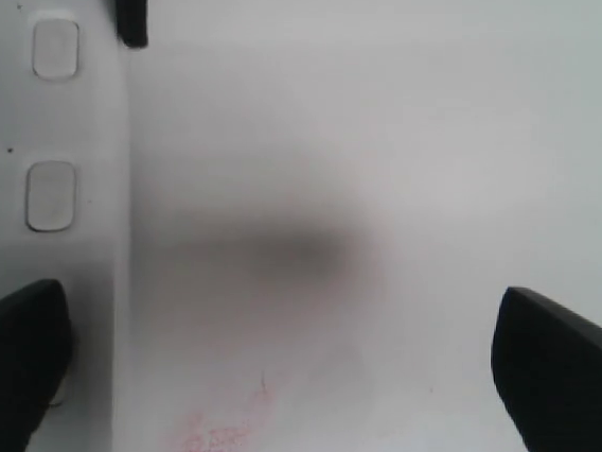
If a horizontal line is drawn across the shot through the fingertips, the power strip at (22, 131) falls above it.
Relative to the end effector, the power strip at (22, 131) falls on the left.
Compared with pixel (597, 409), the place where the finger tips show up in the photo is higher.
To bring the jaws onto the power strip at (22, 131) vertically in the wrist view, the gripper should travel 4.6 centimetres up.
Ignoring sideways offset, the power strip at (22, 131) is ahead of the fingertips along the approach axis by 2.4 centimetres.
